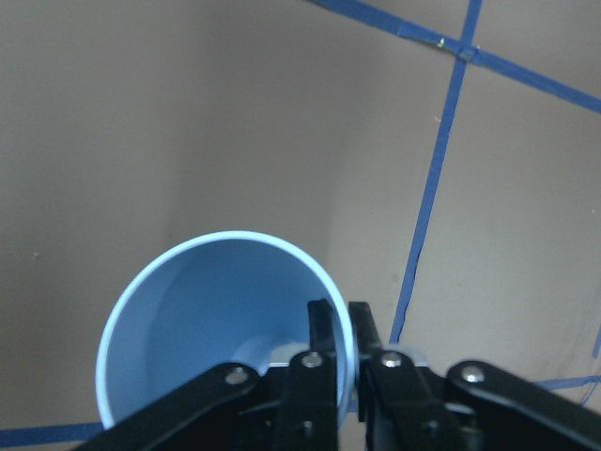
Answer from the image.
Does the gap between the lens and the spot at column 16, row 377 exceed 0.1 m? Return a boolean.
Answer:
true
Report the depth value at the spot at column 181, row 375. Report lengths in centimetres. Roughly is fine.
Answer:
The spot at column 181, row 375 sits about 18 cm away.
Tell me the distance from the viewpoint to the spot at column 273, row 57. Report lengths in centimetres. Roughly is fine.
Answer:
Approximately 22 cm.
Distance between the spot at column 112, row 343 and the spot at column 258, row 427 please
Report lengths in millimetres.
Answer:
92 mm or so.
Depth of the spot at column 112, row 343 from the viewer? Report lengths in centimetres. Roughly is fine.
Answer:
The camera is 15 cm from the spot at column 112, row 343.
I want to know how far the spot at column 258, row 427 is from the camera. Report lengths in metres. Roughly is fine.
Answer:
The camera is 0.08 m from the spot at column 258, row 427.
